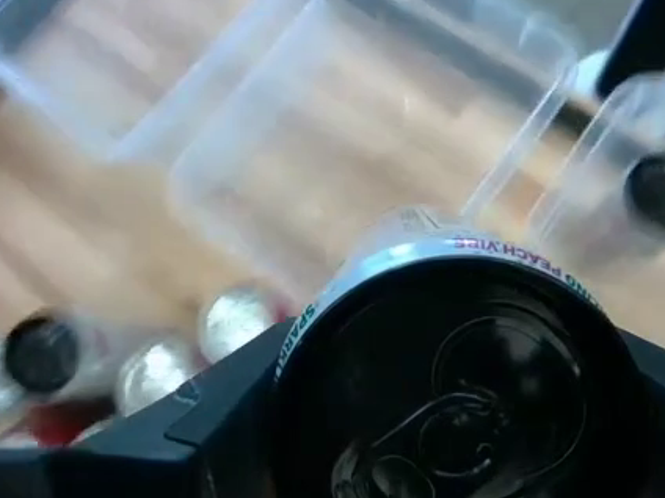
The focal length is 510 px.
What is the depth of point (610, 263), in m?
0.460
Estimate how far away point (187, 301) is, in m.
0.486
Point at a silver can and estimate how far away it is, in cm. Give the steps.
Pixel: (242, 312)
Edge pixels: (199, 341), (271, 293)
Size in pixels = sqrt((271 - 199)^2 + (341 - 293)^2) = 87 px
Real size: about 6.1 cm
Depth = focal length * real size / size in pixels = 510 * 6.1 / 87 = 35.8 cm
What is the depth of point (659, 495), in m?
0.078
